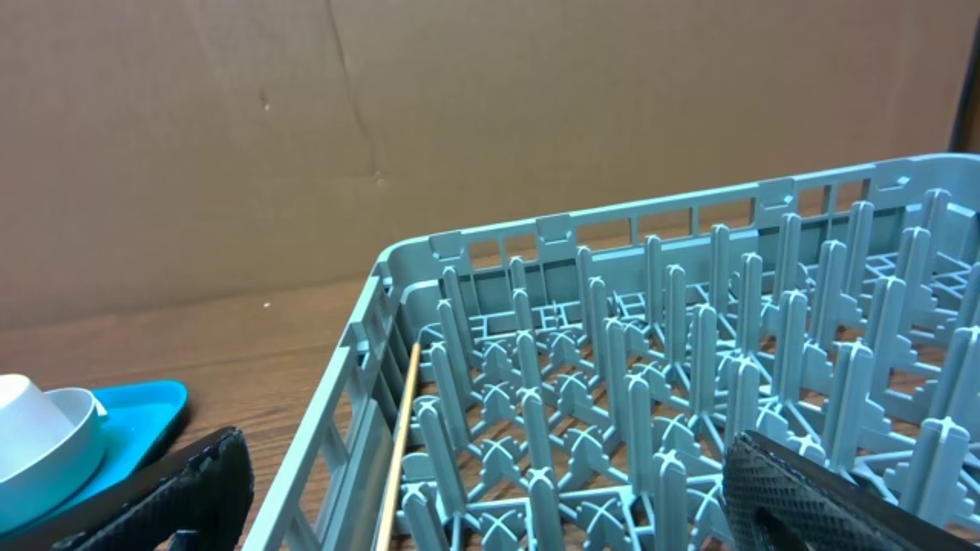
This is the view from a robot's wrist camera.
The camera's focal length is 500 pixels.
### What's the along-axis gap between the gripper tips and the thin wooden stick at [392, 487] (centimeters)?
Still 14.3 centimeters.

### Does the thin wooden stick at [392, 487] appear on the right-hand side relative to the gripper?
No.

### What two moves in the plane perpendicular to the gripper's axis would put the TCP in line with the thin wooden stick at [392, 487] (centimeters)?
It's 5.6 centimeters to the left and 16.7 centimeters down.

